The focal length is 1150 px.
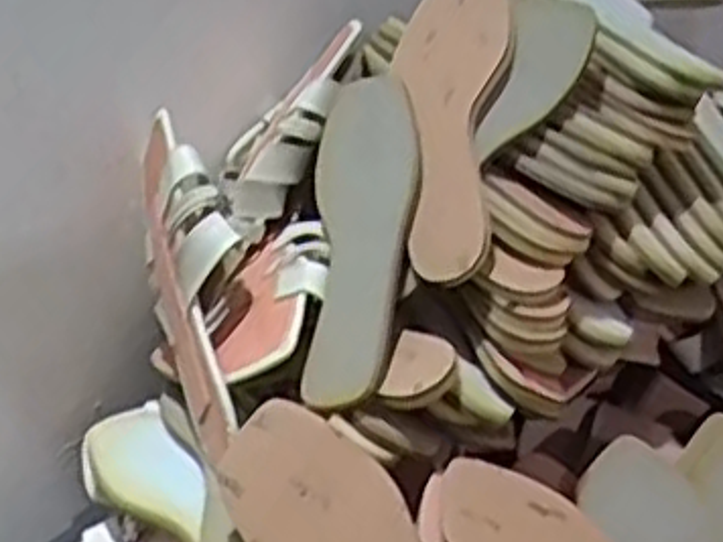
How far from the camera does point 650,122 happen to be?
71.4 cm

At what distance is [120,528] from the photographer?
2.369 feet

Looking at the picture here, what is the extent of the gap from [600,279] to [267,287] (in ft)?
0.697

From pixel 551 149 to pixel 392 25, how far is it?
168 mm

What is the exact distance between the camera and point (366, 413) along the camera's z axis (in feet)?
2.181

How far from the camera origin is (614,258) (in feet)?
2.363

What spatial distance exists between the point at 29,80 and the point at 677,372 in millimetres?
491

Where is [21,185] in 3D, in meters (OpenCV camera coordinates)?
(-0.212, -0.053, 0.723)

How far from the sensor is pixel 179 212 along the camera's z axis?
2.377ft

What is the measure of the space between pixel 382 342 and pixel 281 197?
164mm

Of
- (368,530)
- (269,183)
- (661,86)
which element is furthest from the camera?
(269,183)

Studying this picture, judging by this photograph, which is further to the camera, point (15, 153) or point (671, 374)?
point (671, 374)

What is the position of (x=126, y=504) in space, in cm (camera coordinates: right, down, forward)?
(-14.3, 14.3, 70.4)

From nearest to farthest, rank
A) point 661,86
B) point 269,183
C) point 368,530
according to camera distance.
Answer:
point 368,530 < point 661,86 < point 269,183

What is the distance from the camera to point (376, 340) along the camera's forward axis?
0.663 m

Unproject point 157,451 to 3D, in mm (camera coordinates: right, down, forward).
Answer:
(-131, 116, 740)

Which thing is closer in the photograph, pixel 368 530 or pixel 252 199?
pixel 368 530

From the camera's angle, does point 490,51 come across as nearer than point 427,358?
No

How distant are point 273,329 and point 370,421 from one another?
0.086 m

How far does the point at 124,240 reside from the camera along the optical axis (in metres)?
0.793

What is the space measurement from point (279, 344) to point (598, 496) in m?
0.226

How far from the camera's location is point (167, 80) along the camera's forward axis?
757mm

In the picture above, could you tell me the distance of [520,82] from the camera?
0.814 meters
